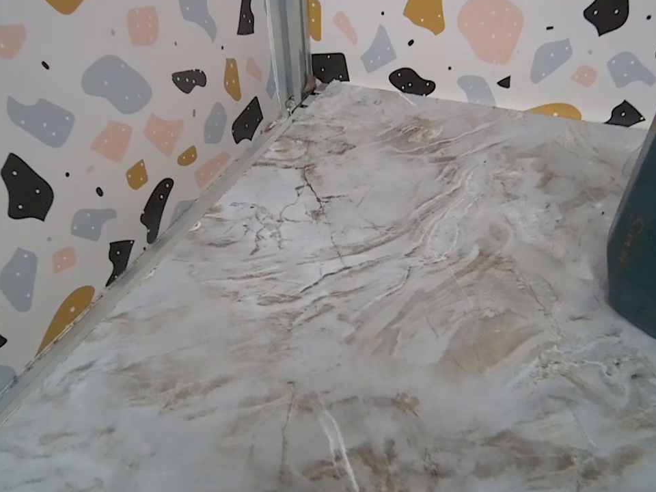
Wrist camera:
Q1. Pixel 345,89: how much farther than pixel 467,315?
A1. Around 222mm

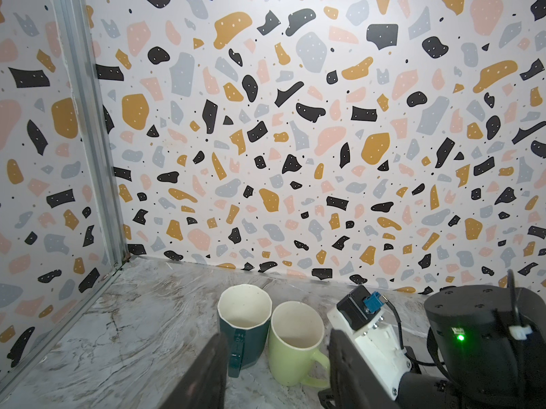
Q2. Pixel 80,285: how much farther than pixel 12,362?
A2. Around 125mm

